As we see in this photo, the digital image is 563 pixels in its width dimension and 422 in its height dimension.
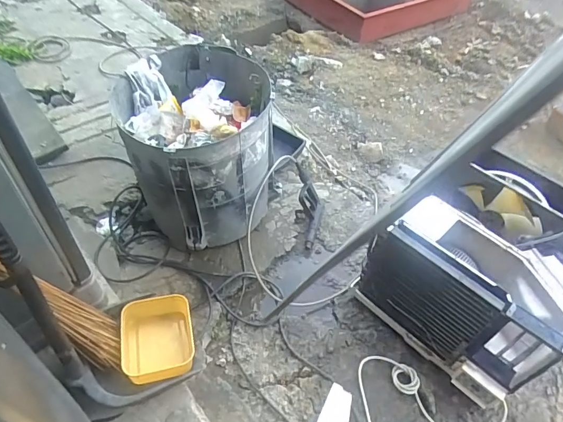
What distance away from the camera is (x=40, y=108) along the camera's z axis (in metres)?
1.895

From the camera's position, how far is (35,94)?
6.343 feet

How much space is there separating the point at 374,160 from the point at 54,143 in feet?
5.002

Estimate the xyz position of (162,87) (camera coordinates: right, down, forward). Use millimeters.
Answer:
(-389, -405, 1334)

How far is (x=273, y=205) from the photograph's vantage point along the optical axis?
1.602 meters

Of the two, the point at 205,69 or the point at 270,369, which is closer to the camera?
the point at 270,369

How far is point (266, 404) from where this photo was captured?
3.613 ft

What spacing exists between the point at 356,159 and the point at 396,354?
119.2cm

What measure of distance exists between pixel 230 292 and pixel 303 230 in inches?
14.93

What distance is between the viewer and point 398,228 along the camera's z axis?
1091 mm

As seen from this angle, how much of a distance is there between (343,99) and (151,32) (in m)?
1.215

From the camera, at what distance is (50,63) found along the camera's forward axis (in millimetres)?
2048

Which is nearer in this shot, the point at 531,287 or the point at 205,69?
the point at 531,287

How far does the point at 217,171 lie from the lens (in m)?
1.145

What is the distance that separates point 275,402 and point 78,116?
1.459 metres

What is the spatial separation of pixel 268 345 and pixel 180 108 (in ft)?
2.698

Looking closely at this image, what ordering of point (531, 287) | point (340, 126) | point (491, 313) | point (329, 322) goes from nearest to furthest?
point (491, 313) < point (531, 287) < point (329, 322) < point (340, 126)

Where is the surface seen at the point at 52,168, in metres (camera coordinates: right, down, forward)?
(-0.890, -0.167, 1.590)

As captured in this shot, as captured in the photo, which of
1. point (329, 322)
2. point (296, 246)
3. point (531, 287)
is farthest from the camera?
point (296, 246)

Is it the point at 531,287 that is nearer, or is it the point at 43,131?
the point at 531,287

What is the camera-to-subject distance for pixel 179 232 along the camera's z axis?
1.367 m

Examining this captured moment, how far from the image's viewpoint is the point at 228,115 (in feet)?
4.417

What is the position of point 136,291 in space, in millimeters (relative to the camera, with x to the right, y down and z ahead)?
(-465, 258, 1311)
